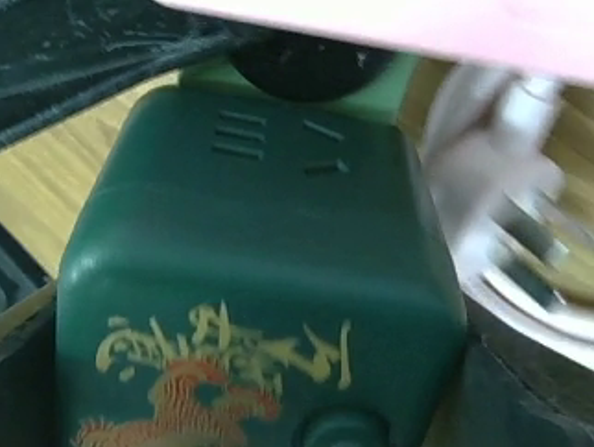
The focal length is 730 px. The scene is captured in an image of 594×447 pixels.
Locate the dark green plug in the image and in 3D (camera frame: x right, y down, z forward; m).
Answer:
[253, 276], at (-0.006, 0.007, 0.097)

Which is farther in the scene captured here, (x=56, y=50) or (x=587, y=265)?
(x=587, y=265)

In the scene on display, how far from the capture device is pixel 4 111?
0.430ft

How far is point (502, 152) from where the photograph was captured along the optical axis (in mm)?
175

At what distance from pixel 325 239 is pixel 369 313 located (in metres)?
0.01

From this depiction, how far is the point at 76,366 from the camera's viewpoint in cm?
10.1

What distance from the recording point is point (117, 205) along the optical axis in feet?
0.33

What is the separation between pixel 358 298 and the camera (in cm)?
9.8

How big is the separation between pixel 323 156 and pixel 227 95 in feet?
0.08

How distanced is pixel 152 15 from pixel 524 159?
9.7 cm

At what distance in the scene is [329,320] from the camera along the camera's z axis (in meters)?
0.10

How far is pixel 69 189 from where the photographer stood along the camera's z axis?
32.7cm

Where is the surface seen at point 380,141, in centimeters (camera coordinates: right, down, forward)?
(1.5, -1.5, 12.9)

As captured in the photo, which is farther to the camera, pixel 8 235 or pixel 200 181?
pixel 8 235

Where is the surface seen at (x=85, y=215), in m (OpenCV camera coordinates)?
(-0.030, -0.001, 0.104)

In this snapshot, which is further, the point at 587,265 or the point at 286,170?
the point at 587,265

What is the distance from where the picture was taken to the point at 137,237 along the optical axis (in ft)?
0.32

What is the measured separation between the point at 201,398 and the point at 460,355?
3.7 centimetres
